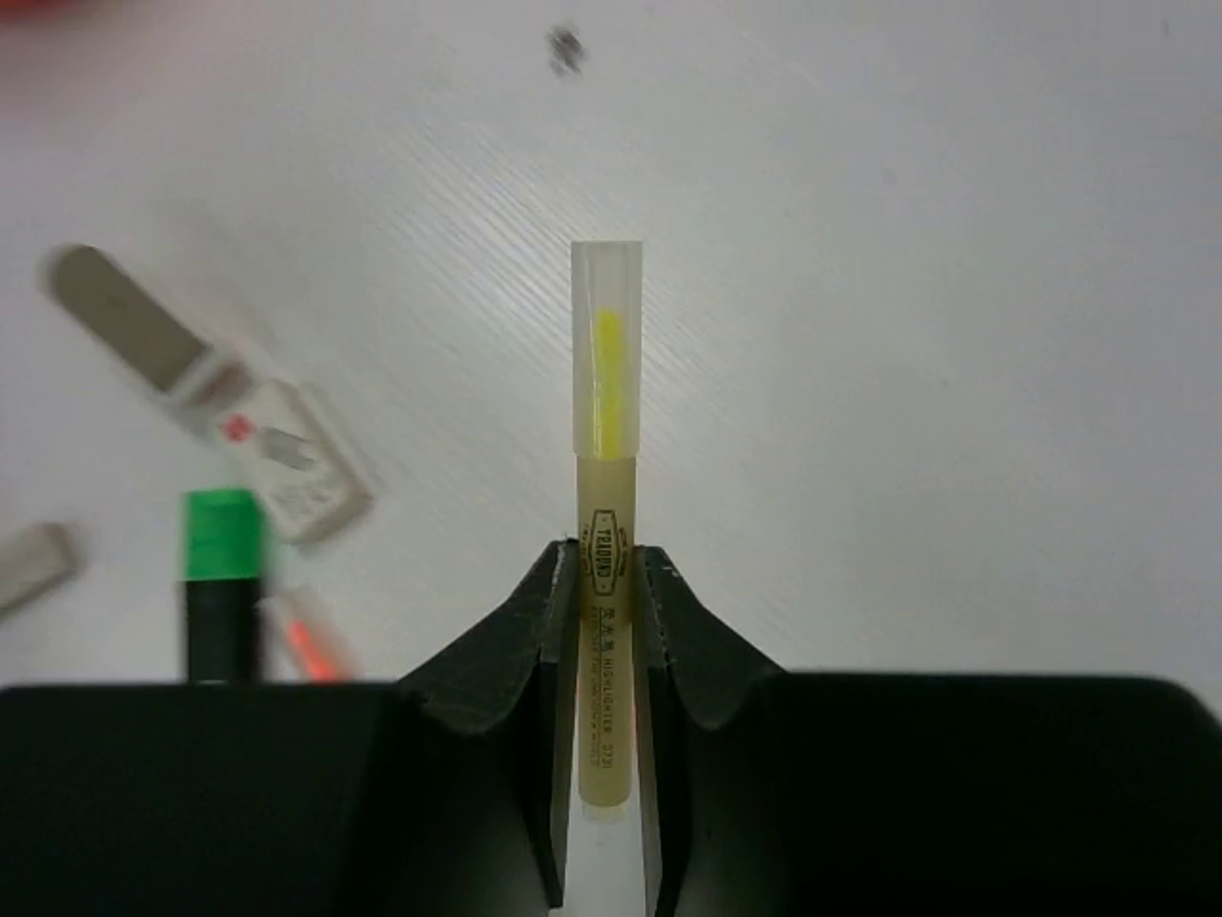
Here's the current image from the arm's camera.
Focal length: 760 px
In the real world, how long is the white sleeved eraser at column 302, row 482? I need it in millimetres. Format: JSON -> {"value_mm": 57}
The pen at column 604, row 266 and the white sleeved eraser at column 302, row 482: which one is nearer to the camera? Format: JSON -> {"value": "pen"}
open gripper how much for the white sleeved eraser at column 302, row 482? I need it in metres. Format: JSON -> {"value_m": 0.030}
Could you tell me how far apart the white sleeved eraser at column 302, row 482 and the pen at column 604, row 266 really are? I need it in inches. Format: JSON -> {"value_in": 6.7}
